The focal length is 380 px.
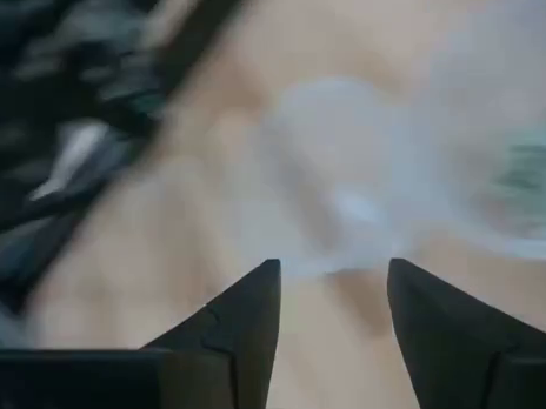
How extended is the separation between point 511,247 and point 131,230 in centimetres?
41.4

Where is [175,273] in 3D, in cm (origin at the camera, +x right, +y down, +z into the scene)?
(-9.9, 7.1, 40.0)

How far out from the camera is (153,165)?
48.4 cm

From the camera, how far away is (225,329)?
66 mm

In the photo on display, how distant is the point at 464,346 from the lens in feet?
0.212

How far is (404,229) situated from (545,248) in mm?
79

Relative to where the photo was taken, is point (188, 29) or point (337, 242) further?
point (188, 29)

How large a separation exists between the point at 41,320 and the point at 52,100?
1.470ft

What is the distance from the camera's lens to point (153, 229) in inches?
17.68

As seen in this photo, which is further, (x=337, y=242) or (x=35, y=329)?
(x=35, y=329)

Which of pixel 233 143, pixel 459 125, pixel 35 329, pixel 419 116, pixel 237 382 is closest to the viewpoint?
pixel 237 382

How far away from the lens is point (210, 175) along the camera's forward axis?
15.77 inches

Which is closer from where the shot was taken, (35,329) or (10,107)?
(10,107)

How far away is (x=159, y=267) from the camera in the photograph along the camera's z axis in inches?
16.62

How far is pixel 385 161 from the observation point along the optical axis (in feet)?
0.873

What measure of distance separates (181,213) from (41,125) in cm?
16.5

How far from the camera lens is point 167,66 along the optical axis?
0.484 metres

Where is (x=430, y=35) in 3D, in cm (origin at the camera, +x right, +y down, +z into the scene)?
(11.2, -12.0, 26.5)

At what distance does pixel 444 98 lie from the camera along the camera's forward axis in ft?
0.812

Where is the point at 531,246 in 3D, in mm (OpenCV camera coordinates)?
(139, 22, 195)

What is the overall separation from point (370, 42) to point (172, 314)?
311 mm

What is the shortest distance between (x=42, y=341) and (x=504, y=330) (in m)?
0.666

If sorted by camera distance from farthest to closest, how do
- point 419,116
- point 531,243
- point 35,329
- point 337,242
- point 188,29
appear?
point 35,329
point 188,29
point 337,242
point 419,116
point 531,243
